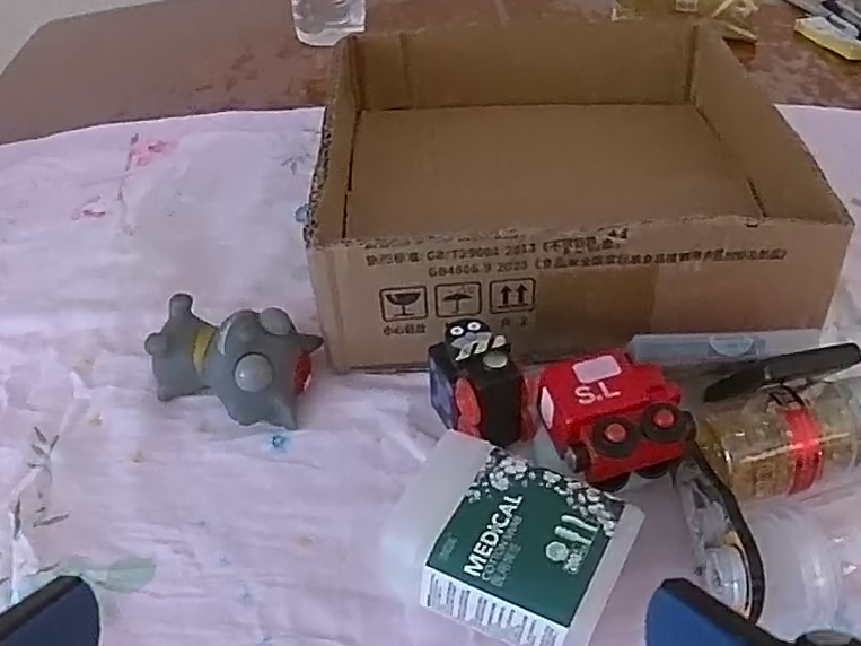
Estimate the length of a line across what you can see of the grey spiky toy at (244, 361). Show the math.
Actual size ≈ 7.4 cm
Endpoints: (150, 334), (308, 380)
Apparent size = √((308 − 150)² + (380 − 334)²) = 165 px
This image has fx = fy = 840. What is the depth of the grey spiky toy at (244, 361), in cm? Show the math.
Depth = focal length × actual size ÷ apparent size = 840 × 7.4 ÷ 165 = 37.7 cm
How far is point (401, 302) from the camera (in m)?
0.364
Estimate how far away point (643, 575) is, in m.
0.312
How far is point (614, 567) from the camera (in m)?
0.272
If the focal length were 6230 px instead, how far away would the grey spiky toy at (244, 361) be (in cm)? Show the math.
Depth = focal length × actual size ÷ apparent size = 6230 × 7.4 ÷ 165 = 279.4 cm
